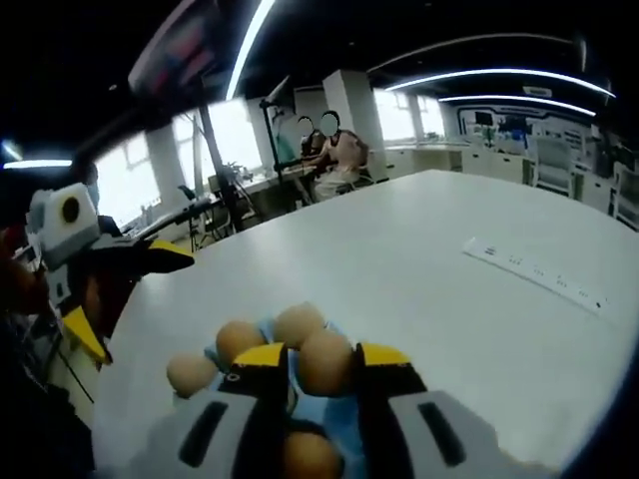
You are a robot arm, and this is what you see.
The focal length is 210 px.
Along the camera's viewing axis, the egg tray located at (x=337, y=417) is 8.5 cm out.
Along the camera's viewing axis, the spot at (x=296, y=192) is 202.6 cm out.
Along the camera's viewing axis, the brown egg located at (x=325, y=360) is 10.7 cm out.
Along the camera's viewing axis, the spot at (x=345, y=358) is 10.9 cm out.
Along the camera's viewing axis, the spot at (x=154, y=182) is 306.2 cm out.
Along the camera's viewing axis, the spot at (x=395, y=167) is 291.9 cm out.
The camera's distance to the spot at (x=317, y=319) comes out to 14.2 cm.
